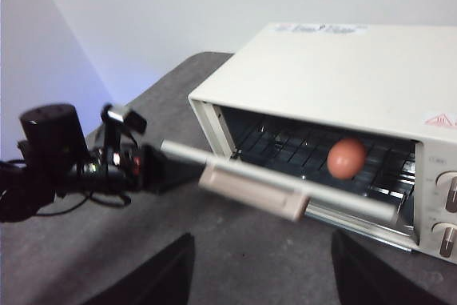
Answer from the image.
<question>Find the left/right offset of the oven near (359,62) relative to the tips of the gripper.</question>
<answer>Right 114 mm</answer>
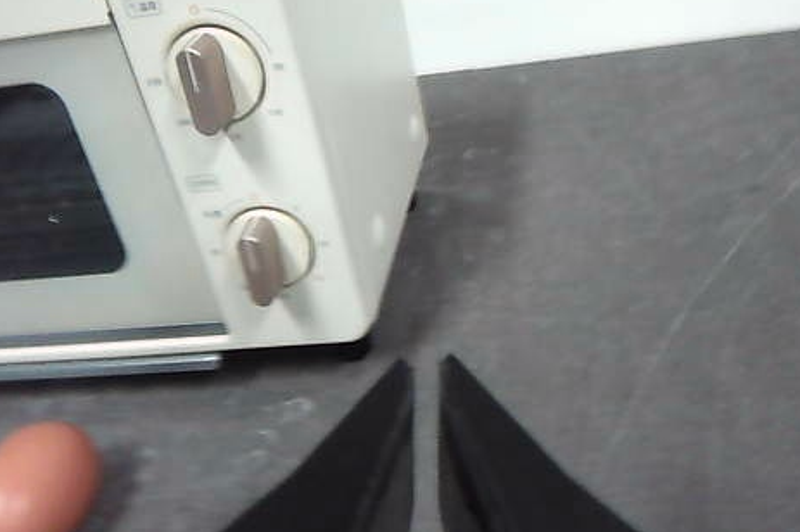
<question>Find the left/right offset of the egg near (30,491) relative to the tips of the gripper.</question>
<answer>Left 143 mm</answer>
